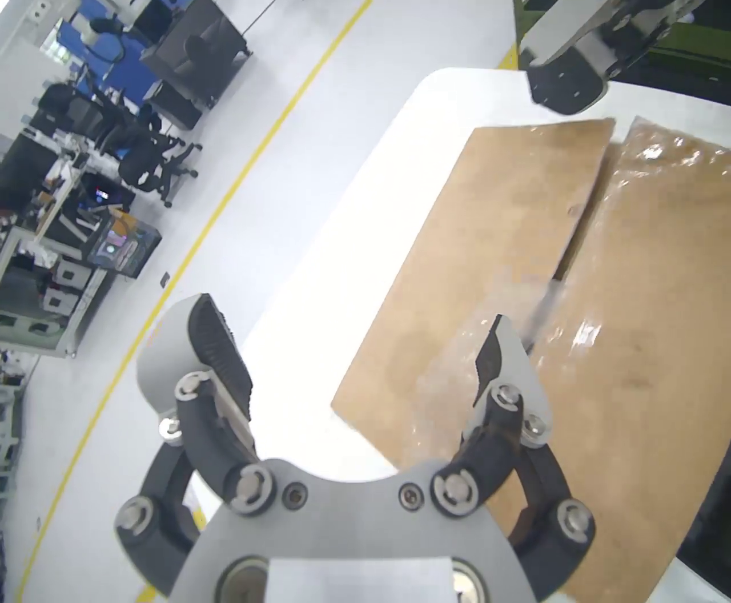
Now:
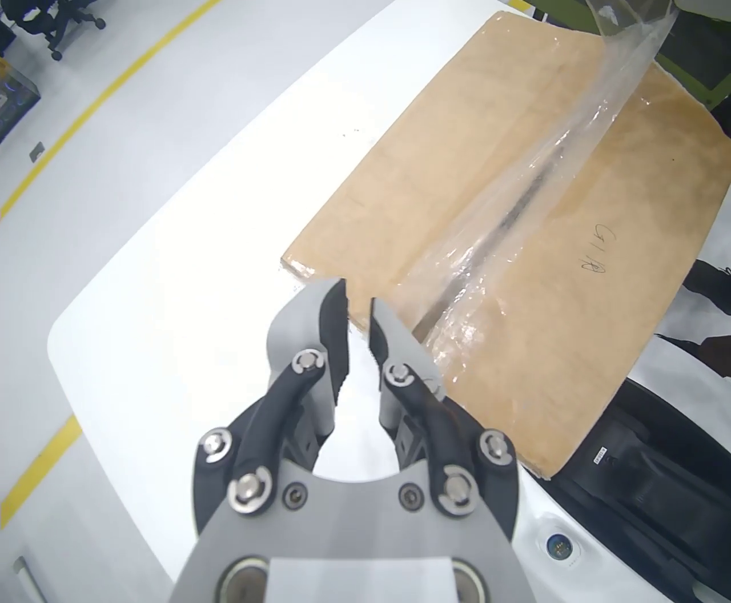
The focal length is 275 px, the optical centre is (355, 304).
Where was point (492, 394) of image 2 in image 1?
hidden
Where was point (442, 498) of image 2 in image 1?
on the gripper
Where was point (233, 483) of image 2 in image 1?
on the gripper
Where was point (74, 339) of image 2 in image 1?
hidden
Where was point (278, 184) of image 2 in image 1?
[335, 296]
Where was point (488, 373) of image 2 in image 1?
hidden
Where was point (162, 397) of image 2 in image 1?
hidden
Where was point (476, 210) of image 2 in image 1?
hidden
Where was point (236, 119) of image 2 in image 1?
[303, 222]
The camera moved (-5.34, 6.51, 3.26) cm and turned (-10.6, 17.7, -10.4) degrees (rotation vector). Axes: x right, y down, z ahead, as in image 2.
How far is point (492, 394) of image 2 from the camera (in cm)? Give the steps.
Match in image 1: hidden, so can't triangulate
Estimated depth ~ 17.0 cm
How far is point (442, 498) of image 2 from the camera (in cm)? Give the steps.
Match in image 1: it moves with the camera, so can't triangulate
Estimated depth ~ 5.6 cm
